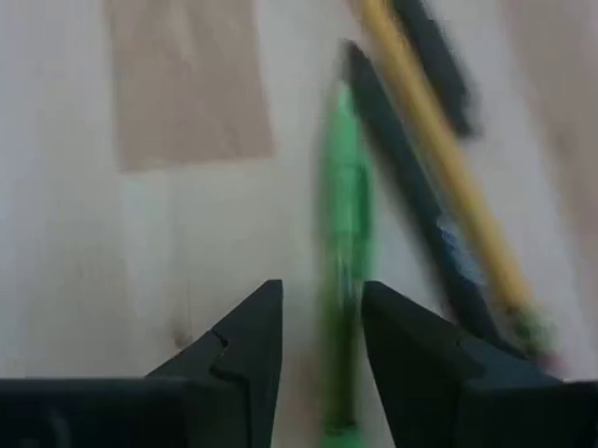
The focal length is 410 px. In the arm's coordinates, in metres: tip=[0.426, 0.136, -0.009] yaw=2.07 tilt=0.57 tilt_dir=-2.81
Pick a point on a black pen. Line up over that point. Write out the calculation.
Black pen: at (421, 218)
Where the gripper would land: (323, 296)
Gap right in the picture ≈ 0.029 m
Gap up in the picture ≈ 0.023 m
Picture right, in the arm's axes = (cos(yaw), sin(yaw)) = (cos(2.07), sin(2.07)) = (-0.479, 0.878)
Picture up, in the arm's axes = (-sin(yaw), cos(yaw)) = (-0.878, -0.479)
Move = gap right × picture right + gap up × picture up = 0.029 × (-0.479, 0.878) + 0.023 × (-0.878, -0.479) = (-0.034, 0.014) m
Goal = tip + move = (0.426, 0.136) + (-0.034, 0.014) = (0.392, 0.150) m
Distance to move = √((-0.034)² + 0.014²) = 0.037 m
Already lined up (within 0.02 m)? 0.037 ≥ 0.02, so no
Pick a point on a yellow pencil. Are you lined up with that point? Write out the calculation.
Yellow pencil: at (447, 162)
Where the gripper would land: (323, 296)
Gap right in the picture ≈ 0.039 m
Gap up in the picture ≈ 0.040 m
Picture right, in the arm's axes = (cos(yaw), sin(yaw)) = (cos(2.07), sin(2.07)) = (-0.479, 0.878)
Picture up, in the arm's axes = (-sin(yaw), cos(yaw)) = (-0.878, -0.479)
Move = gap right × picture right + gap up × picture up = 0.039 × (-0.479, 0.878) + 0.040 × (-0.878, -0.479) = (-0.054, 0.015) m
Goal = tip + move = (0.426, 0.136) + (-0.054, 0.015) = (0.372, 0.151) m
Distance to move = √((-0.054)² + 0.015²) = 0.056 m
Lined up (within 0.02 m)? 0.056 ≥ 0.02, so no
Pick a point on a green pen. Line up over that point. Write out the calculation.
Green pen: at (345, 224)
Where the gripper would land: (323, 296)
Gap right in the picture ≈ 0.006 m
Gap up in the picture ≈ 0.019 m
Picture right, in the arm's axes = (cos(yaw), sin(yaw)) = (cos(2.07), sin(2.07)) = (-0.479, 0.878)
Picture up, in the arm's axes = (-sin(yaw), cos(yaw)) = (-0.878, -0.479)
Move = gap right × picture right + gap up × picture up = 0.006 × (-0.479, 0.878) + 0.019 × (-0.878, -0.479) = (-0.020, -0.004) m
Goal = tip + move = (0.426, 0.136) + (-0.020, -0.004) = (0.406, 0.132) m
Distance to move = √((-0.020)² + (-0.004)²) = 0.02040 m
Already lined up (within 0.02 m)? 0.02040 ≥ 0.02, so no
